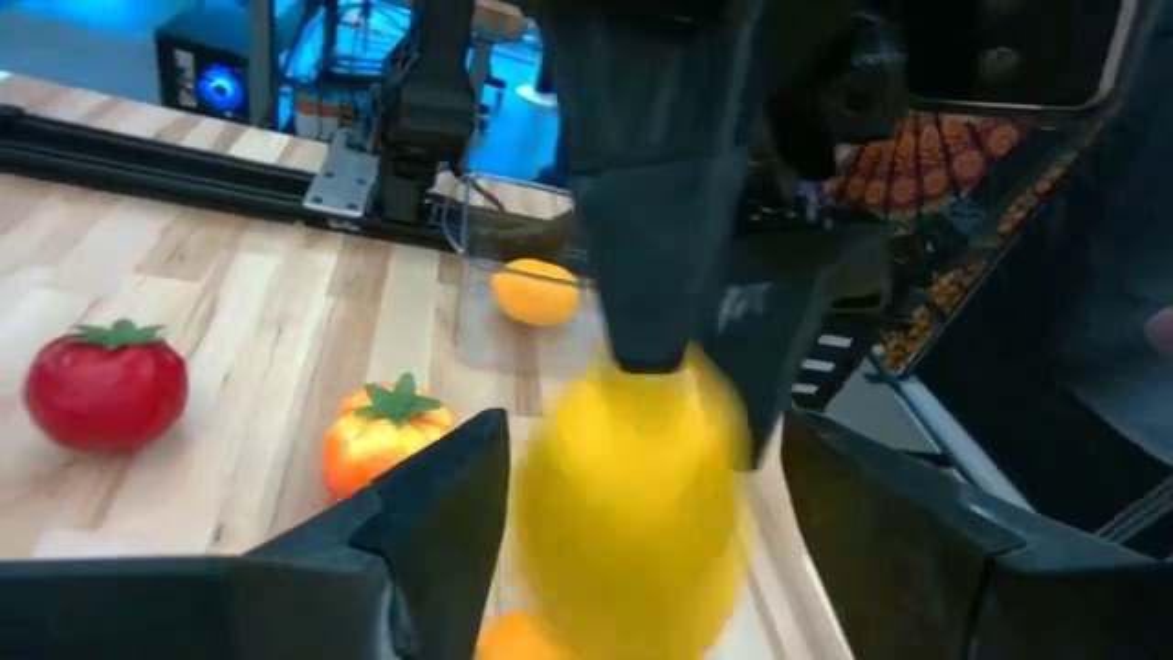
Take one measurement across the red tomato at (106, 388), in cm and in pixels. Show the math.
Physical span ≈ 6.6 cm
Edges: (106, 327), (106, 451)
Span in pixels = 451 - 327 = 124 px
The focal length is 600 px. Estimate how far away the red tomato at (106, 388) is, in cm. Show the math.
Depth = focal length * physical span / span in pixels = 600 * 6.6 / 124 = 31.9 cm
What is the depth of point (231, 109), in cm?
182.3
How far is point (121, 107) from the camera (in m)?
0.60
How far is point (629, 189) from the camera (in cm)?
10.2
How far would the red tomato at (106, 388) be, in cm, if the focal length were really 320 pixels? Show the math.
Depth = focal length * physical span / span in pixels = 320 * 6.6 / 124 = 17.0 cm
